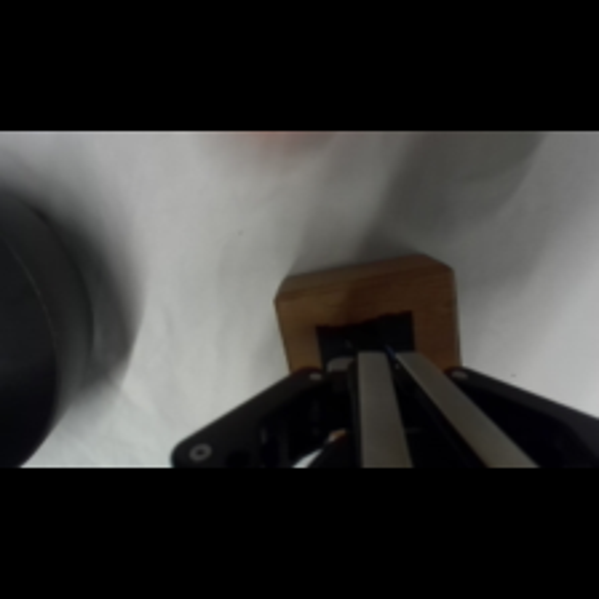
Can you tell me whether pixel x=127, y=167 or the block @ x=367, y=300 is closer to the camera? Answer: block @ x=367, y=300
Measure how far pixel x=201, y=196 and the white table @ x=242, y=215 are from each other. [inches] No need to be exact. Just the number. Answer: 1
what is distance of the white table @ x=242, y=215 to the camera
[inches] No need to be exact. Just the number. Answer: 7
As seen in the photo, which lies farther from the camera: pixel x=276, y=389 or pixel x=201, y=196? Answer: pixel x=201, y=196
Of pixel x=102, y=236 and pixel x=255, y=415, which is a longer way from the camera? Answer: pixel x=102, y=236
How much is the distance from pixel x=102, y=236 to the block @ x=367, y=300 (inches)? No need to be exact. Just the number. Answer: 6
